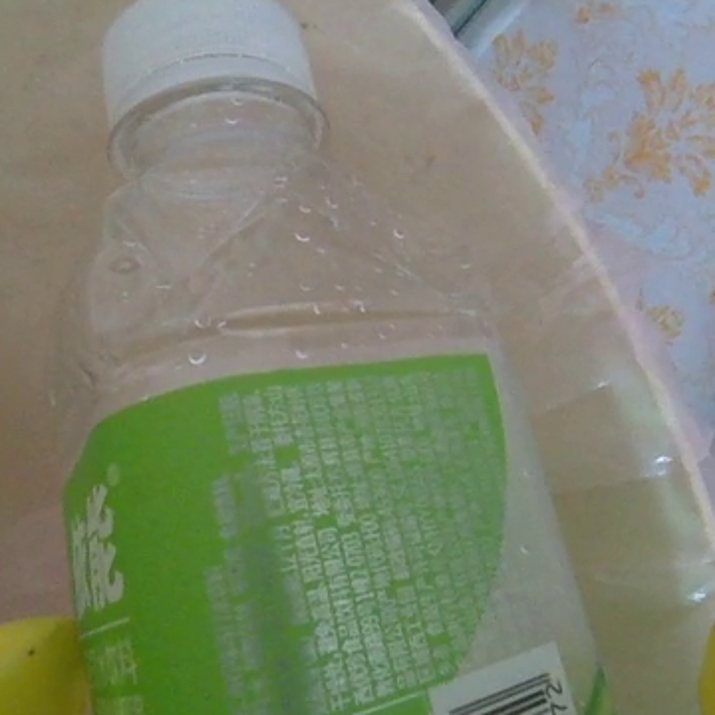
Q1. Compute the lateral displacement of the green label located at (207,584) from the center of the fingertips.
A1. left by 0.018 metres

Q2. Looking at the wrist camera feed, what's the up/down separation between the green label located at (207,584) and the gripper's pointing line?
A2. up by 0.021 metres

